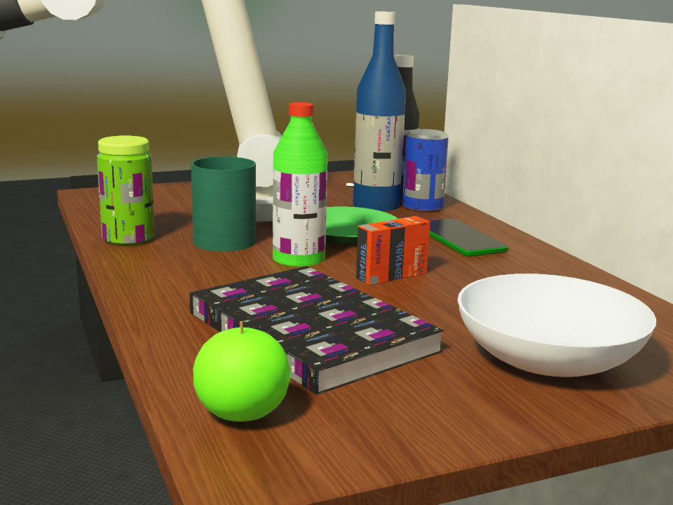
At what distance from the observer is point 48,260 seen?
12.586ft

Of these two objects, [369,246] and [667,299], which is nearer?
[369,246]

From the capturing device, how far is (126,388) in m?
2.70

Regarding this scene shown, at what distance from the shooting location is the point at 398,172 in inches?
52.50

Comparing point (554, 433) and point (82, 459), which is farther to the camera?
point (82, 459)

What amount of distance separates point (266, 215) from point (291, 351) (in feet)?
1.62

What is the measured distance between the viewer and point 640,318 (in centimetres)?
83.4

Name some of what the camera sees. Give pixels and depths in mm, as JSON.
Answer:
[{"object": "jar", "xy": [125, 190], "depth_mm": 1106}, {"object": "mug", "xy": [223, 203], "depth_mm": 1105}]

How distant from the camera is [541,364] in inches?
29.86

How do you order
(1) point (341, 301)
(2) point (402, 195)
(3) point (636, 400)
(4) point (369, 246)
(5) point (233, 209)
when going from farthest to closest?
(2) point (402, 195)
(5) point (233, 209)
(4) point (369, 246)
(1) point (341, 301)
(3) point (636, 400)

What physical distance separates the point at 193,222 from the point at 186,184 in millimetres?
346

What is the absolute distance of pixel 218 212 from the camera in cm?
110.9

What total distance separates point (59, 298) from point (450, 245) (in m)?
2.59

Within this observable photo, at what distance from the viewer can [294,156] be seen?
103.6cm

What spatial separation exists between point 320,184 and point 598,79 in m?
0.47

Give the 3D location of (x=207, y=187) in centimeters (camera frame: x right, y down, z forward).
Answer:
(-16.7, -8.4, 110.1)

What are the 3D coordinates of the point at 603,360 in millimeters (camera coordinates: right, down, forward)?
(237, 96, 751)

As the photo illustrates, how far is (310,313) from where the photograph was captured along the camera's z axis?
869mm
